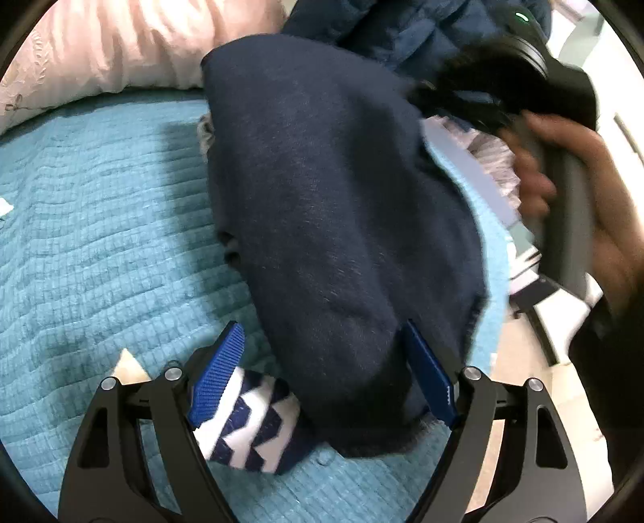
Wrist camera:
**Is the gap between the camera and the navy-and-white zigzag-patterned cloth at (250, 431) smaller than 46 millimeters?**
no

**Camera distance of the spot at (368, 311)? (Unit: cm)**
Around 11 centimeters.

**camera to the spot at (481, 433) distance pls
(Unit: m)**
I'd say 0.04 meters.

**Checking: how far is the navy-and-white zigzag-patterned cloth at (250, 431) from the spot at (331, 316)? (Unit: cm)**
9 centimeters

